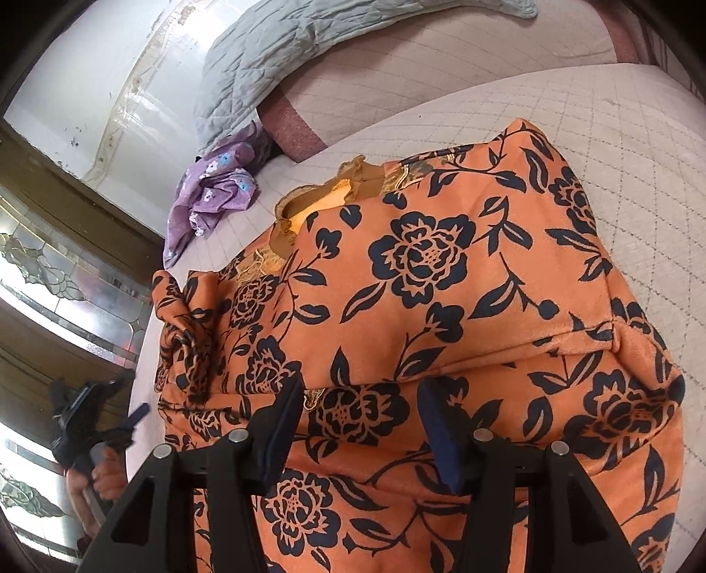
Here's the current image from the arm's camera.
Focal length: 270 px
* **estimated 3D distance, the surface at x=505, y=284 to the surface at x=253, y=102:** 469 millimeters
* **the surface at x=359, y=286 camera distance:** 181 millimeters
* **farther-by the surface at x=253, y=102 vs the surface at x=490, y=368:** 203 millimeters
* **the surface at x=214, y=412 depth:** 216 millimeters
* **the surface at x=505, y=284-to-surface at x=338, y=262 depth gap:** 54 millimeters
